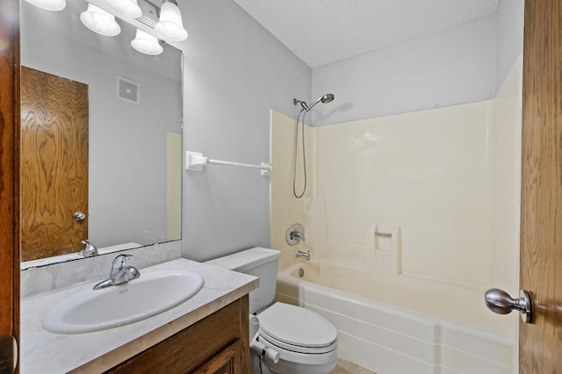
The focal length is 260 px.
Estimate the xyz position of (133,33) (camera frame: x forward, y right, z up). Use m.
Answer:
(1.20, -0.69, 0.72)

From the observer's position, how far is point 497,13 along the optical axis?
5.94 ft

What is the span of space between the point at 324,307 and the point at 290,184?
3.35ft

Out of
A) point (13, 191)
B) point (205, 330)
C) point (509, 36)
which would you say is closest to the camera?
point (13, 191)

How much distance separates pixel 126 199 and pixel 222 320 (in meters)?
0.71

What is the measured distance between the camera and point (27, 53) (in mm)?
886

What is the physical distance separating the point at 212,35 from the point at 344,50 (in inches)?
50.0

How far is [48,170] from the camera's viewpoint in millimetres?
939

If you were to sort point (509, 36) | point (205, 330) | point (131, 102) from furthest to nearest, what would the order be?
point (509, 36) > point (131, 102) > point (205, 330)

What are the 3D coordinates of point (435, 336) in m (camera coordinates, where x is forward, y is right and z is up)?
(1.42, 0.86, -0.84)

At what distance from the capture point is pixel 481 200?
186 centimetres

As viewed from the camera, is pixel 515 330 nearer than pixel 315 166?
Yes

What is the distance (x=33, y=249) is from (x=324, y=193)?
2112mm

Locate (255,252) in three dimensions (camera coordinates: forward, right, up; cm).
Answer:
(169, -17, -43)

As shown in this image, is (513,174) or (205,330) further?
(513,174)

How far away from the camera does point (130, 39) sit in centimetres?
119

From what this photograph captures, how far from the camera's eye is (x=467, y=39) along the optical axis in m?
1.93

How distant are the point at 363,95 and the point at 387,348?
2016 mm

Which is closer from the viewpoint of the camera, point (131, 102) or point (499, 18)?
point (131, 102)

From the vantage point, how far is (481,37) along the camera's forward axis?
1879 millimetres

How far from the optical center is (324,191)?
2.55 meters

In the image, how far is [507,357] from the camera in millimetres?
1280

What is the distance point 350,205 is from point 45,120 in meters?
2.15
